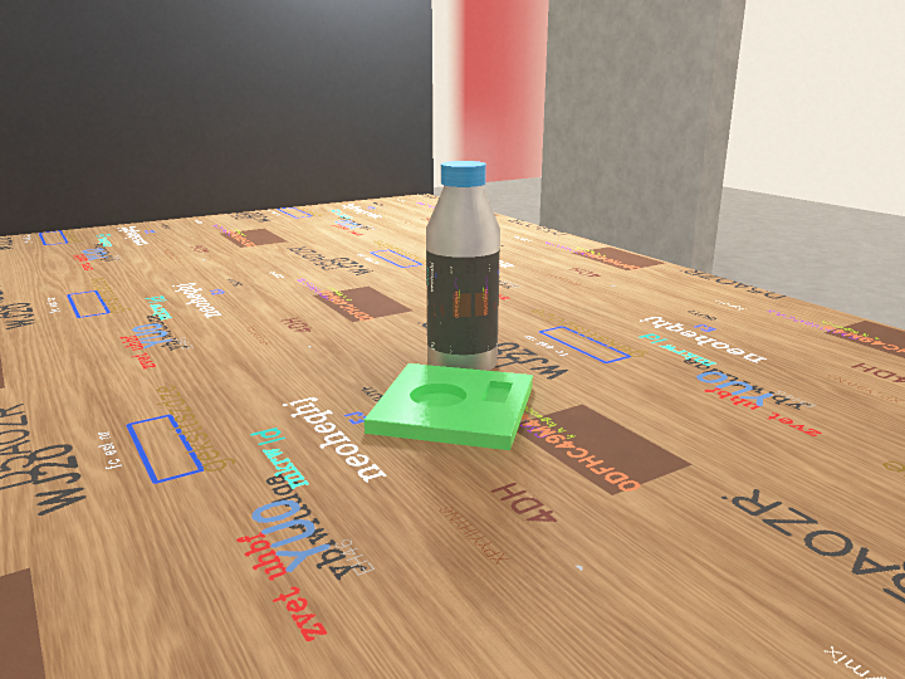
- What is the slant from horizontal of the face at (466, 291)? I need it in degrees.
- about 90°
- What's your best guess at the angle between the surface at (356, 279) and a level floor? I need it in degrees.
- about 0°
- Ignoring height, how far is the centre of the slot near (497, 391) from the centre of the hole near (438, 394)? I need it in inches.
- about 1.5 inches
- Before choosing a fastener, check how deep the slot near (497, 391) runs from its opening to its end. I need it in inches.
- about 0.2 inches
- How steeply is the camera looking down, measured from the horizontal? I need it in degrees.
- about 20°
